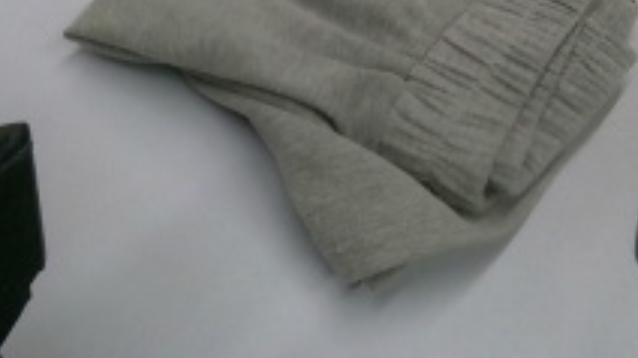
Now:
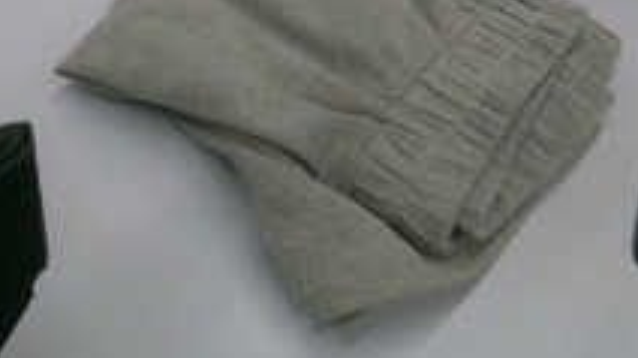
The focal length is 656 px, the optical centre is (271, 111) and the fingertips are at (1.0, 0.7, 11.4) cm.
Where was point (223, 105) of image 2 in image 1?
[244, 62]
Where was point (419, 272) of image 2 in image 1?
[454, 227]
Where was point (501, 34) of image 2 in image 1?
out of view
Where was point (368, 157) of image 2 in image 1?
[396, 113]
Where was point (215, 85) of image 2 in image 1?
[234, 43]
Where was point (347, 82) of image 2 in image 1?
[368, 41]
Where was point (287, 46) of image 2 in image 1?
[303, 9]
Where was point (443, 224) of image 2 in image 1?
[477, 178]
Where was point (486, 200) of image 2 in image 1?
[518, 154]
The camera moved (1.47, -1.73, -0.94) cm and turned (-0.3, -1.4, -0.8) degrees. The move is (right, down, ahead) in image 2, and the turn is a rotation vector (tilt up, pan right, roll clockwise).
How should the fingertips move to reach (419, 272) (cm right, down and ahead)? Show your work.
Match in image 1: (454, 227)
Lens distortion: small
With the camera's turn undone = (454, 227) rotated by (0.3, 1.4, 0.8) degrees = (470, 227)
Parallax in x = 470 - 419 = 51 px
Pixels from centre = 470 - 271 = 199 px
Depth = (focal length * move right - pixels from centre * move ahead) / parallax = (656 * 1.47 - 199 * (-0.94)) / 51 = (964.32 - (-187.06)) / 51 = 1151.38 / 51 = 22.6 cm
Right of the camera = (x - centre x) * depth / focal length = (419 - 271) * 22.6 / 656 = 5.1 cm
Down from the camera = (y - centre y) * depth / focal length = (272 - 111) * 22.6 / 656 = 5.5 cm
From the fingertips = (right, down, depth) - fingertips = (5.1, 5.5, 22.6) - (1.0, 0.7, 11.4) = (4.1, 4.8, 11.2) cm
Would closing now pinch that exact spot? no
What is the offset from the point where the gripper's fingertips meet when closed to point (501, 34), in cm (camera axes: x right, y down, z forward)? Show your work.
Match in image 1: out of view, so can't triangulate
Estimated depth ~ 30.1 cm
Right of the camera = (x - centre x) * depth / focal length = (501 - 271) * 30.1 / 656 = 10.6 cm
Down from the camera = (y - centre y) * depth / focal length = (34 - 111) * 30.1 / 656 = -3.5 cm
From the fingertips = (right, down, depth) - fingertips = (10.6, -3.5, 30.1) - (1.0, 0.7, 11.4) = (9.6, -4.2, 18.7) cm
Would closing now pinch that exact spot? no
